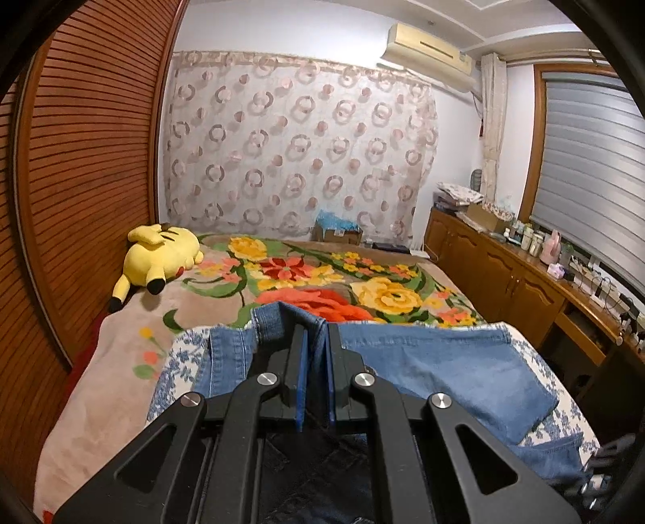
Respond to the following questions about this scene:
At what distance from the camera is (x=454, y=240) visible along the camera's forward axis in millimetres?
1760

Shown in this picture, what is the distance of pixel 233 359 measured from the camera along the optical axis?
279 millimetres

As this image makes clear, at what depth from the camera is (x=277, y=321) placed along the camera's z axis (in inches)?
4.79

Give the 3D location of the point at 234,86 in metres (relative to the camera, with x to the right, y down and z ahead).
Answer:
(-0.597, -1.346, 1.405)

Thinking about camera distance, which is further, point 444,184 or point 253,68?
point 444,184

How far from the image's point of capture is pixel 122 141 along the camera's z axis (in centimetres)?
56.5

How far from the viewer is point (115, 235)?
2.084 feet

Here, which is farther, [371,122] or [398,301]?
[371,122]

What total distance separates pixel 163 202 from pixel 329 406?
2.138 m

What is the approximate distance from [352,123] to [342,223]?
80.3cm

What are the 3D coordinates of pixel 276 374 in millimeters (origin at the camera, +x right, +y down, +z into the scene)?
(-13, 35, 79)

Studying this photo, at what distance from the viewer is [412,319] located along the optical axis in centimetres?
87.8

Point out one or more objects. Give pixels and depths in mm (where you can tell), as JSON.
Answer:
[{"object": "yellow plush toy", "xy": [161, 258], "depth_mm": 702}, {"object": "floral blanket", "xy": [323, 278], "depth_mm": 1054}, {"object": "slatted wooden wardrobe", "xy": [81, 181]}, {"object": "wooden sideboard", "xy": [516, 278], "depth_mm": 1143}, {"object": "pants", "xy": [444, 363], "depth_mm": 319}]

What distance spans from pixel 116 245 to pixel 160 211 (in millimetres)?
1312

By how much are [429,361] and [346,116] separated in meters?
1.846

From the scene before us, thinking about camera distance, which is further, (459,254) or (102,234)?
(459,254)

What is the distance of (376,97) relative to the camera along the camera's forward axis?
5.152 feet

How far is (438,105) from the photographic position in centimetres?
161.1
